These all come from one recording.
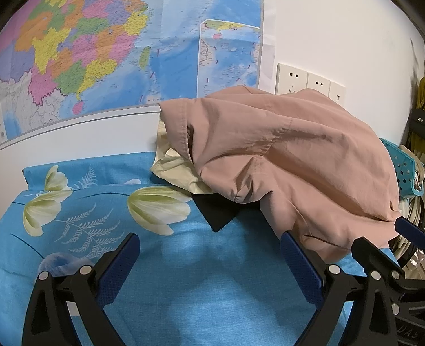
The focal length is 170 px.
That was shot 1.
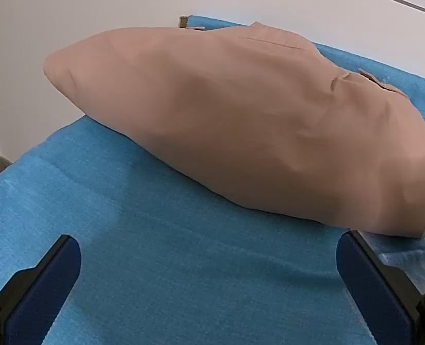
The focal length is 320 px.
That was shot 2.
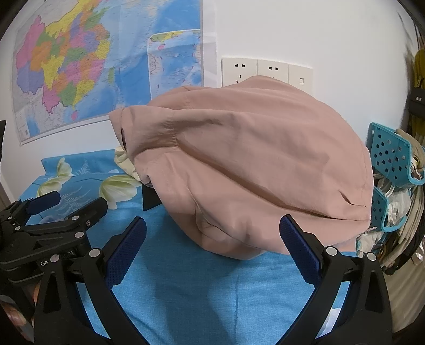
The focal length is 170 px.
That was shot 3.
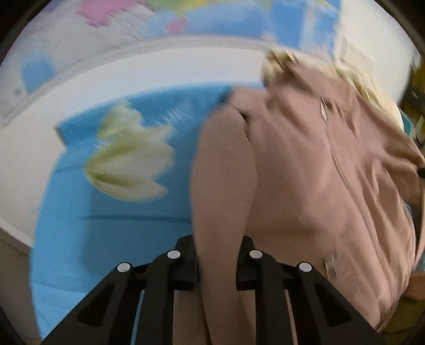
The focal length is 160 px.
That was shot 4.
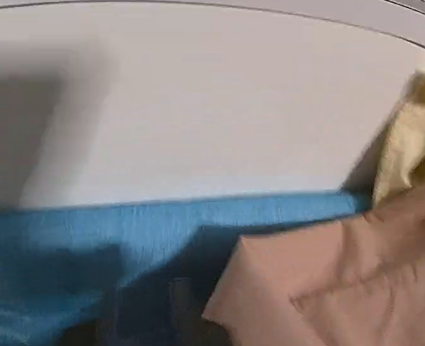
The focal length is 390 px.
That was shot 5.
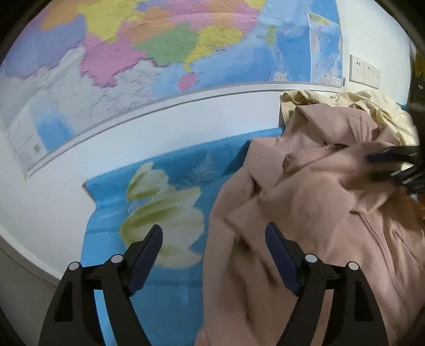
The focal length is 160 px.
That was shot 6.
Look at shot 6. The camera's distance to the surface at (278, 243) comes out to 8.7 centimetres.
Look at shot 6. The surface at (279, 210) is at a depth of 19.6 centimetres.
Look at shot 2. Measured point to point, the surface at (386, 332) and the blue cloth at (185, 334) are 12.1 centimetres apart.
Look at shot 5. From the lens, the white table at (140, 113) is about 12.5 centimetres away.
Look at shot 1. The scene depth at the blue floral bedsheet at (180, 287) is 18.3 centimetres.
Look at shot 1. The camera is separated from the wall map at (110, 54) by 24.4 centimetres.
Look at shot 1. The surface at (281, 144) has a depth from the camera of 22.6 centimetres.
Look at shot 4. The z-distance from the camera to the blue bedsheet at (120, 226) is 14.7 centimetres.
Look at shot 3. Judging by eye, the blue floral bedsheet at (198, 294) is 16.9 centimetres from the camera.
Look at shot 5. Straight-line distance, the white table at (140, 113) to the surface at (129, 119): 0.4 centimetres.
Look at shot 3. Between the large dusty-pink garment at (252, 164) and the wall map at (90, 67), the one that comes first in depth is the large dusty-pink garment.
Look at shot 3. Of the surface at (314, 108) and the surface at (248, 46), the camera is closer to the surface at (314, 108).
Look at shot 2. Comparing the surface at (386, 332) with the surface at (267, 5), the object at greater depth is the surface at (267, 5).
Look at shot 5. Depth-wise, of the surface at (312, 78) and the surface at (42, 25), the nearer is the surface at (42, 25).
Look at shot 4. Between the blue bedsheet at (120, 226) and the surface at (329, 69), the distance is 53.8 centimetres.
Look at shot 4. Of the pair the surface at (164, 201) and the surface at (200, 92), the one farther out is the surface at (200, 92).
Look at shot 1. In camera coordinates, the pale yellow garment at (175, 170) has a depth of 30.4 centimetres.
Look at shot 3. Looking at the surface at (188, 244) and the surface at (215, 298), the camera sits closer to the surface at (215, 298).
